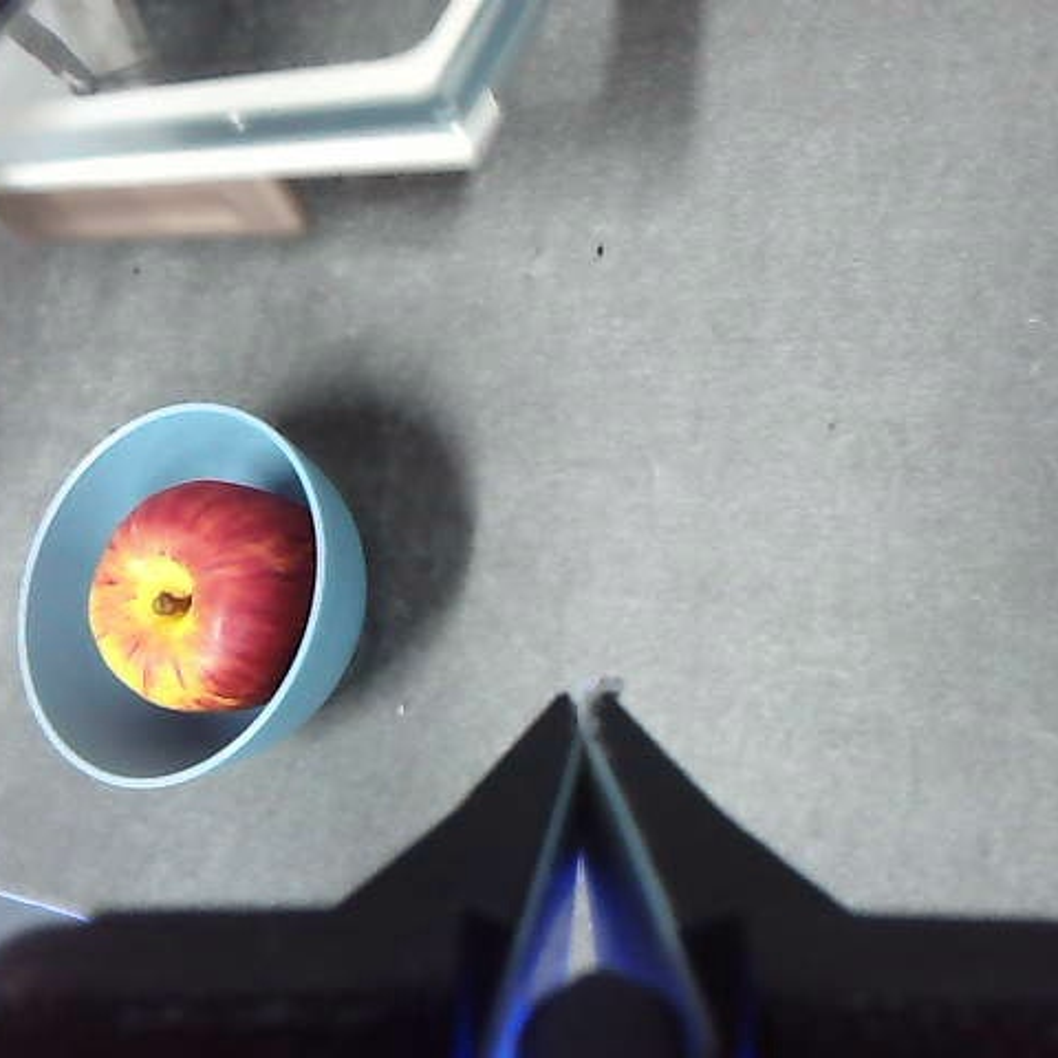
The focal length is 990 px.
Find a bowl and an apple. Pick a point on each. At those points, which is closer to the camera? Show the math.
Bowl: at (122, 739), depth ≈ 32.8 cm
Apple: at (206, 574), depth ≈ 29.6 cm
Comparison: 29.6 < 32.8
Answer: apple
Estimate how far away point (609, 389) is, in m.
0.332
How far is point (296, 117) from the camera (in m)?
0.276
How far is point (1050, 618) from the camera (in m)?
0.266
